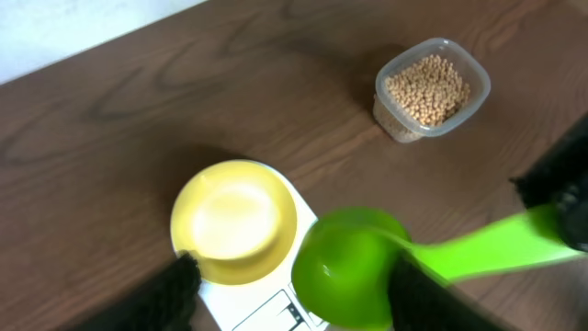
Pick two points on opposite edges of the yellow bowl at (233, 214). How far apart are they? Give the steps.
Real span ≈ 11.7 cm
Opposite edges: (192, 178), (278, 264)
Apparent span = √((278 − 192)² + (264 − 178)²) = 122 px
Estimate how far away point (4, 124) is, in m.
0.366
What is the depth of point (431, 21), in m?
0.552
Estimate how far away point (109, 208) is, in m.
0.348
